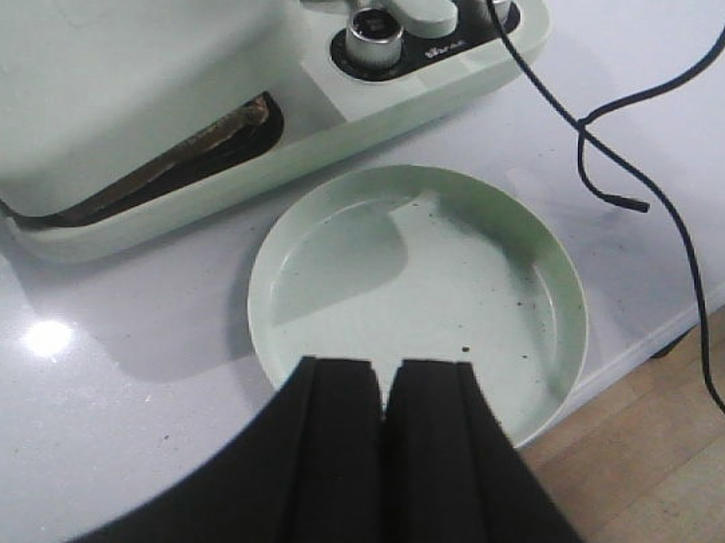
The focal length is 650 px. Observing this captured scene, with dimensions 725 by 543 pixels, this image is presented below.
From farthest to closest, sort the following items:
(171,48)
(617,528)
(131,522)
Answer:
1. (617,528)
2. (171,48)
3. (131,522)

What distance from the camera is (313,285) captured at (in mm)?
373

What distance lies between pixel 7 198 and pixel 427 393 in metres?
0.25

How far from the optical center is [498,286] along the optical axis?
1.249ft

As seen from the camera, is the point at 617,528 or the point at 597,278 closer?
the point at 597,278

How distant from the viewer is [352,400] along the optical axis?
0.330 feet

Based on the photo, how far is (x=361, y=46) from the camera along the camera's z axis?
37.6 centimetres

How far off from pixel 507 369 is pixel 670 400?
1.02 metres

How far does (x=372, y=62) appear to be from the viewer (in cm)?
38.1

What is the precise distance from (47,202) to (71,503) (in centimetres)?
13.8

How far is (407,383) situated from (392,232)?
29.4 centimetres

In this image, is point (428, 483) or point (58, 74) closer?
point (428, 483)

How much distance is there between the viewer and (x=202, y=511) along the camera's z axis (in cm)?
7.4

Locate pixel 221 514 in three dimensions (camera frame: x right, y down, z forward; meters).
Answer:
(-0.015, 0.027, 0.073)

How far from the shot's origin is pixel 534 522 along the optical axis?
3.00 inches

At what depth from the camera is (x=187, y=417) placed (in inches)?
13.20

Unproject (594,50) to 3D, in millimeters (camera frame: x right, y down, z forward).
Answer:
(179, -170, 498)

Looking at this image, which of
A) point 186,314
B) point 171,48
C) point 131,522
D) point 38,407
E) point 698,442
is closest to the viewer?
point 131,522

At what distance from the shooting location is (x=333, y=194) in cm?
39.3

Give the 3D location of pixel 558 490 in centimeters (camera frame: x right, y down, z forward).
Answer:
(33.5, 37.3, 112.3)

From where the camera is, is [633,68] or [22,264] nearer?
[22,264]

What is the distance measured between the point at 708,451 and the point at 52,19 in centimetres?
124.2

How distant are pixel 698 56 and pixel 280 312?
0.39m
